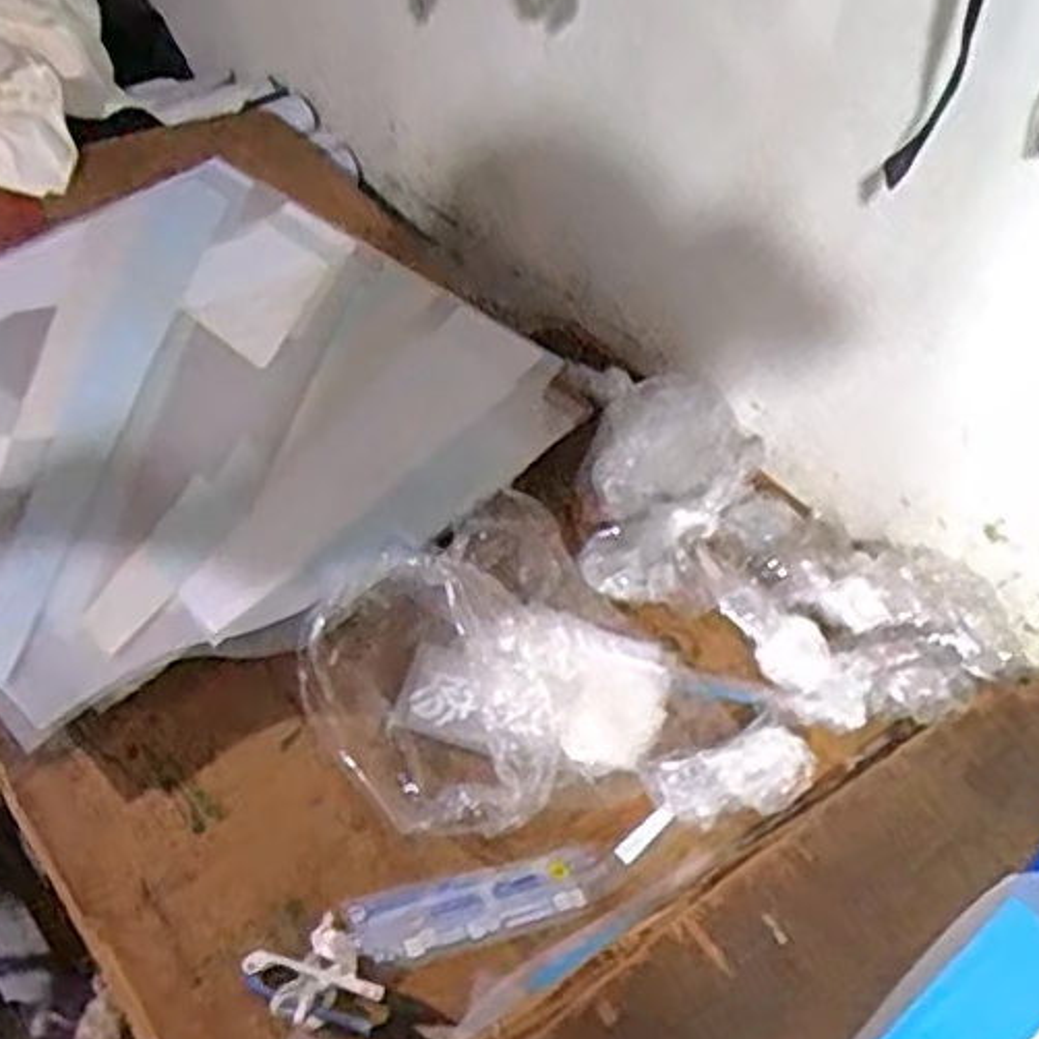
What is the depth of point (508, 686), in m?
0.684
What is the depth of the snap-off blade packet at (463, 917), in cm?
69.0
